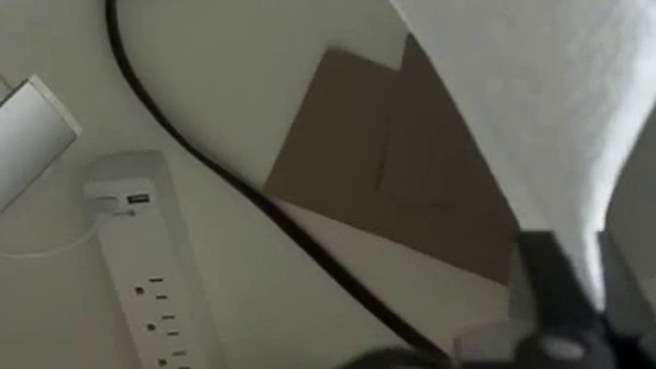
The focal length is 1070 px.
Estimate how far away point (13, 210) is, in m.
0.653
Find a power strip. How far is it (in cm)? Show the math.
Location: (125, 186)
Endpoints: (120, 308), (198, 285)
Apparent size = sqrt((198 - 120)^2 + (308 - 285)^2) = 81 px
Physical size: about 5.0 cm
Depth = focal length * physical size / apparent size = 1070 * 5.0 / 81 = 66.0 cm
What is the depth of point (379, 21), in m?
0.584
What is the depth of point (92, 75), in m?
0.611
